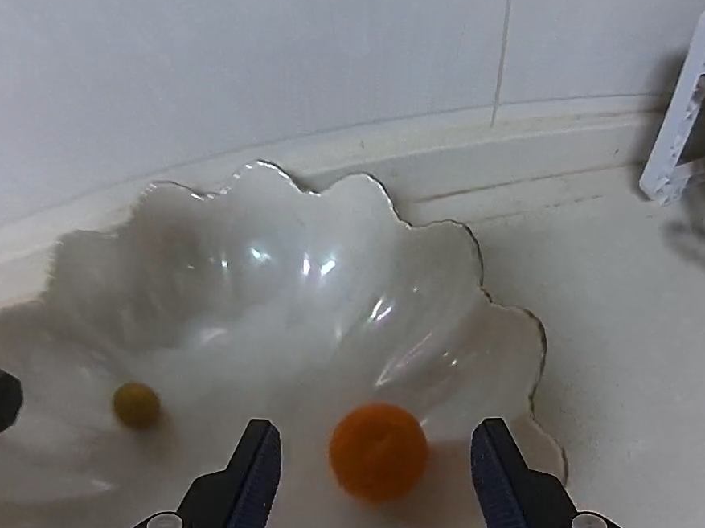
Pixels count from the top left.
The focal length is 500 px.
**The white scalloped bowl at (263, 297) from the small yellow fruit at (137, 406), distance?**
96 millimeters

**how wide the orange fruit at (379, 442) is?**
43 millimeters

